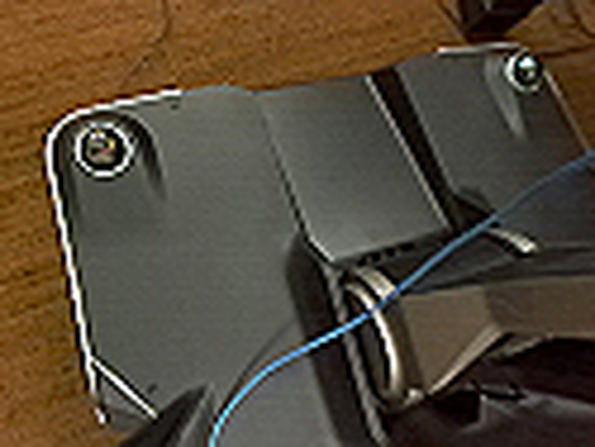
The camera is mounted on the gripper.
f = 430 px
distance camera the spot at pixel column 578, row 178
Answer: The spot at pixel column 578, row 178 sits about 593 mm away.
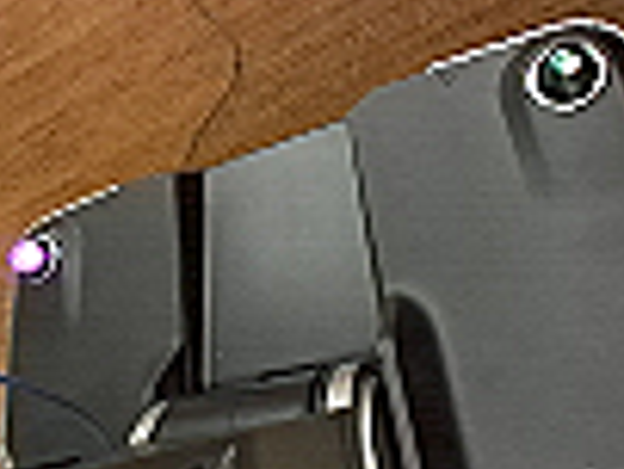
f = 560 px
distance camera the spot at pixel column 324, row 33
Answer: The spot at pixel column 324, row 33 sits about 804 mm away.
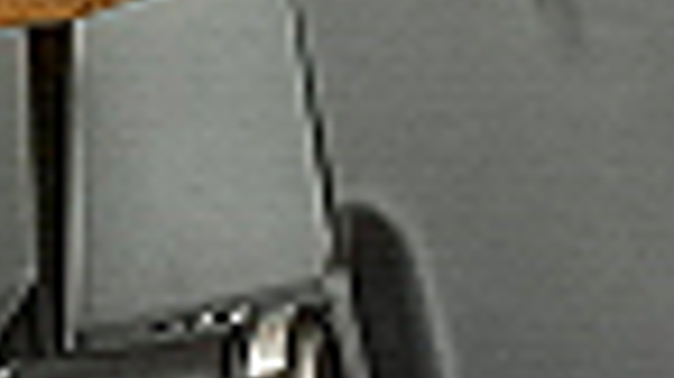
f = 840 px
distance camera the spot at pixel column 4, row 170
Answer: The spot at pixel column 4, row 170 sits about 517 mm away.
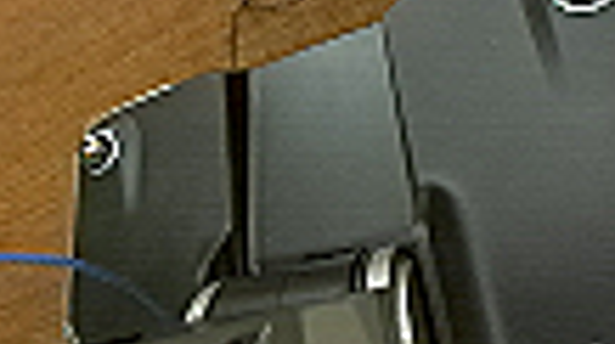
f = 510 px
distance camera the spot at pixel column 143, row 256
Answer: The spot at pixel column 143, row 256 sits about 564 mm away.
